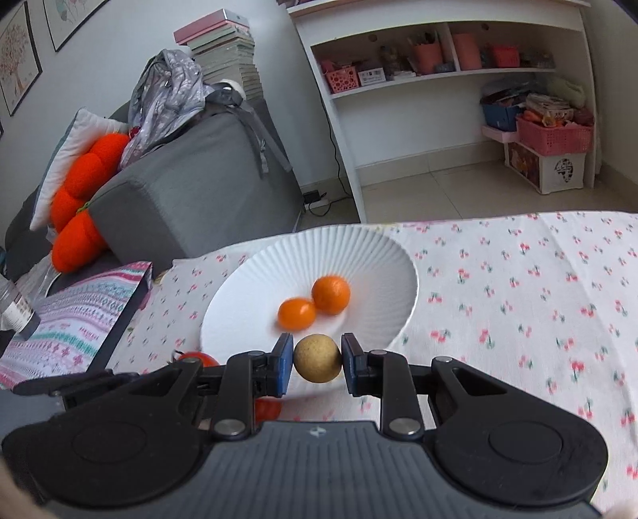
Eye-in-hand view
Q: Where in the image do you see the small round tan-yellow fruit, and how far from the camera (in cm)?
A: 318,358, 13.4 cm
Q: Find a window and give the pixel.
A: not in view
Q: Report the depth value at point 553,137. Report lengths in cm. Number only.
A: 66.7
